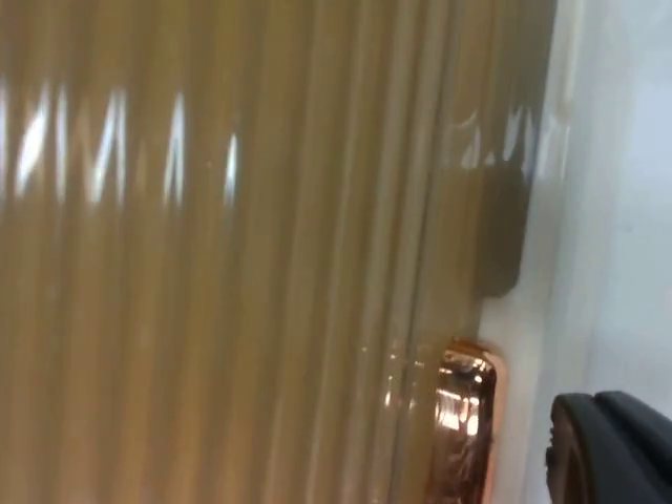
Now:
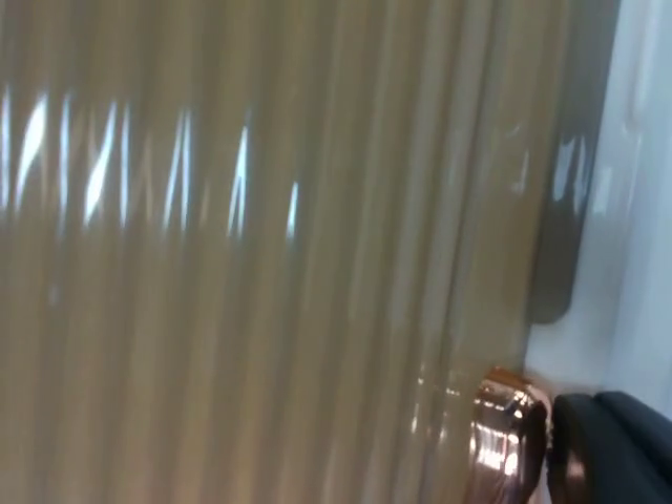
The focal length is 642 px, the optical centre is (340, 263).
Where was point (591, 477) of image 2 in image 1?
on the gripper
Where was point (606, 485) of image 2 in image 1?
on the gripper
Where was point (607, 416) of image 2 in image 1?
on the gripper
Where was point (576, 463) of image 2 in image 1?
on the gripper
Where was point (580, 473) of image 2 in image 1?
on the gripper
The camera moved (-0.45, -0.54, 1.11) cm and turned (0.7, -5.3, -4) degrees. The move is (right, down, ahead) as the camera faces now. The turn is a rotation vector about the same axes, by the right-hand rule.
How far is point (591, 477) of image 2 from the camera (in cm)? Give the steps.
Same point in image 1: it moves with the camera, so can't triangulate
Estimated depth ~ 8.9 cm
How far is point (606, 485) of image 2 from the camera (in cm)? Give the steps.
Same point in image 1: it moves with the camera, so can't triangulate
Estimated depth ~ 8.6 cm
